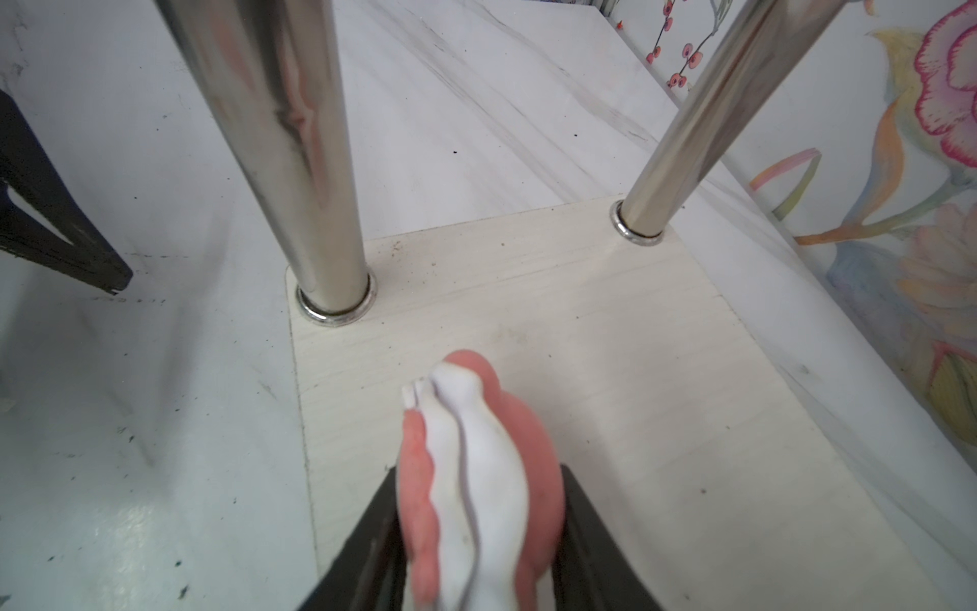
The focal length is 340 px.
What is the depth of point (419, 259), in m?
0.155
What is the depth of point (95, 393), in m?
0.165
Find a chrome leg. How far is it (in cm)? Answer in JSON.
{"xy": [775, 30], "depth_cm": 11.4}
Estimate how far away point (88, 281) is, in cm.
16.1
